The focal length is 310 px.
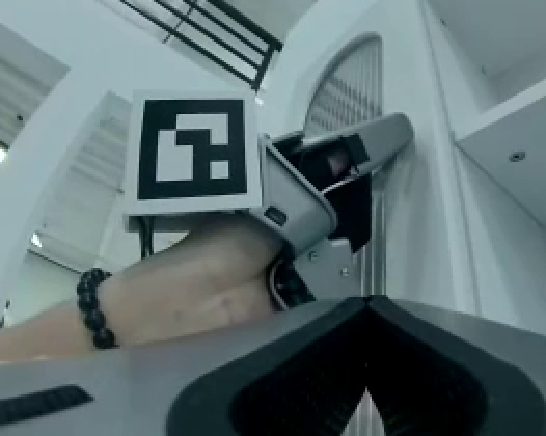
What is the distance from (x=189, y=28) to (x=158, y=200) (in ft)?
7.93

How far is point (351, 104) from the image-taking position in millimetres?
371

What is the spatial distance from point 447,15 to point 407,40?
176mm

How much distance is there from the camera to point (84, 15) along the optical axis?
141.6cm

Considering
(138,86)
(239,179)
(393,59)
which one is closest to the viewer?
(239,179)

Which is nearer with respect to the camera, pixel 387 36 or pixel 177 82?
pixel 387 36

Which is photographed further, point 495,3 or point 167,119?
point 495,3

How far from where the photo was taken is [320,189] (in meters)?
0.18

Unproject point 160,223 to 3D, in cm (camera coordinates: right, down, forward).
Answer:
(-6.2, 0.4, 18.0)

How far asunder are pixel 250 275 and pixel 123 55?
175.0 cm

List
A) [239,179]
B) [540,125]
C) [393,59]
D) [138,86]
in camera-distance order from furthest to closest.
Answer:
[138,86] → [393,59] → [540,125] → [239,179]

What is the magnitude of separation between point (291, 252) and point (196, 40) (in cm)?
234.7

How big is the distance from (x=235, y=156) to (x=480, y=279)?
169 millimetres

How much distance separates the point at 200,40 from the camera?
2078mm

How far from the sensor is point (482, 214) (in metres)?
0.21

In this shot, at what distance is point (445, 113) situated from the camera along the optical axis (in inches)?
9.18

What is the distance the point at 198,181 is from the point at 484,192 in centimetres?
22.4

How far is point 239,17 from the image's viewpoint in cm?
217.7

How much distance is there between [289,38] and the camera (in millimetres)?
2160

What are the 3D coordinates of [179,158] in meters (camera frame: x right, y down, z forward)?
(-0.045, -0.027, 0.153)

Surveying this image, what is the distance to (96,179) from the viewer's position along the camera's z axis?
2639 millimetres

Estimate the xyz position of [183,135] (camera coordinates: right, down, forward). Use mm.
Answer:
(-45, -39, 155)

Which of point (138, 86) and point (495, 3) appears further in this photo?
point (138, 86)
